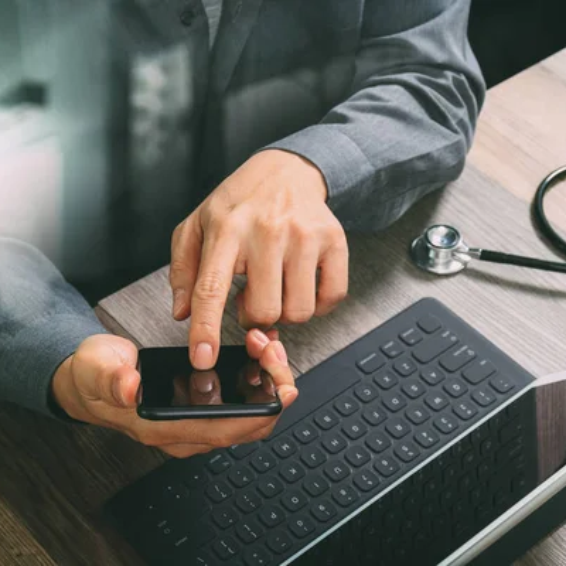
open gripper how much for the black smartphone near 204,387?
Looks like 0.06 metres.
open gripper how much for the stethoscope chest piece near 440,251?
Looks like 0.05 metres.
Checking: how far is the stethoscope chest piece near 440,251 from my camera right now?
The camera is 1.51 metres from the stethoscope chest piece near 440,251.
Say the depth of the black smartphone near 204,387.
Roughly 1.29 metres.
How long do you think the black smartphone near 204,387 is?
around 0.12 metres
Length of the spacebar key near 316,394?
Maybe 0.10 metres.
